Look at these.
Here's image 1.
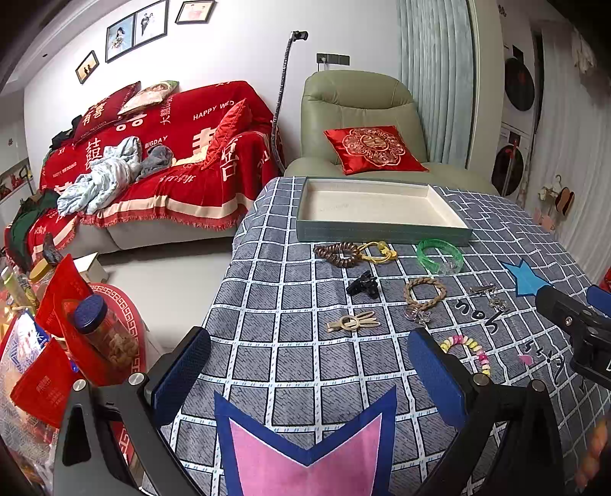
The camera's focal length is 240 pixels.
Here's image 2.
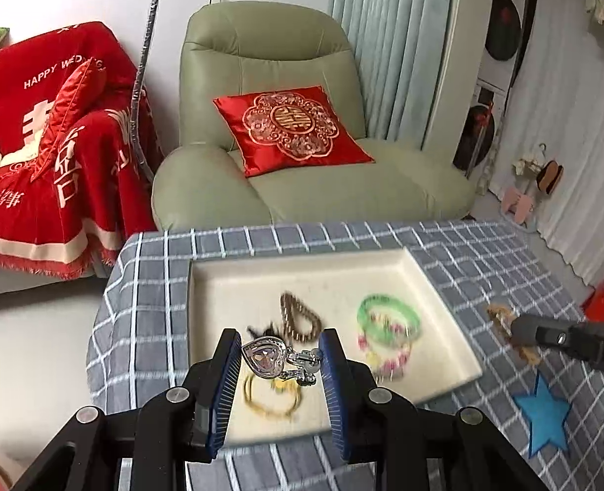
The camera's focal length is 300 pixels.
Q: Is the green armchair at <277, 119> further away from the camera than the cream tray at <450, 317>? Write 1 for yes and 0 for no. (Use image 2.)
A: 1
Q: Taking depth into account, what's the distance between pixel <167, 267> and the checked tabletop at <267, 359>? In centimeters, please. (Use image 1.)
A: 126.0 centimeters
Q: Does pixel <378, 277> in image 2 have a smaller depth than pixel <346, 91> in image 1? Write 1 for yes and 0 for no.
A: 1
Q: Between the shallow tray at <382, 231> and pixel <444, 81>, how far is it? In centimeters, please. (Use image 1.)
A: 138.1 centimeters
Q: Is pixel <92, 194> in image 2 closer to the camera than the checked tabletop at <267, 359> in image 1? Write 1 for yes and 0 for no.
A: 0
